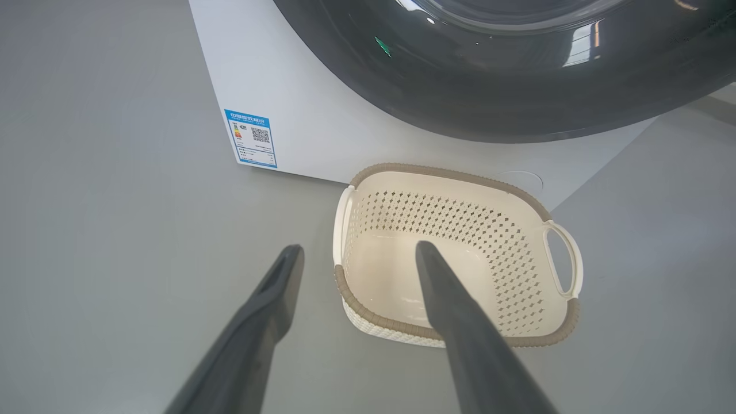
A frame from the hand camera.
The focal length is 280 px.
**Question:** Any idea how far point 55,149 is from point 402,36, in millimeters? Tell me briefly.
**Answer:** The distance from point 55,149 to point 402,36 is 627 mm.

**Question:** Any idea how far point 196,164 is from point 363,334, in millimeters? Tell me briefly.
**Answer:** The distance from point 196,164 to point 363,334 is 404 mm.

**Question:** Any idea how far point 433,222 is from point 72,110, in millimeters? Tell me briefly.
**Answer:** The distance from point 433,222 to point 72,110 is 730 mm.

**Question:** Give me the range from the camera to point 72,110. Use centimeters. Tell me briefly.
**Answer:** In camera coordinates, point 72,110 has a depth of 53.5 cm.

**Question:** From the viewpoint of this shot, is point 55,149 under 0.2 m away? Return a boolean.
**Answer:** False

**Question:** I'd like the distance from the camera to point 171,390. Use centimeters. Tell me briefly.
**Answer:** Point 171,390 is at a depth of 31.1 cm.

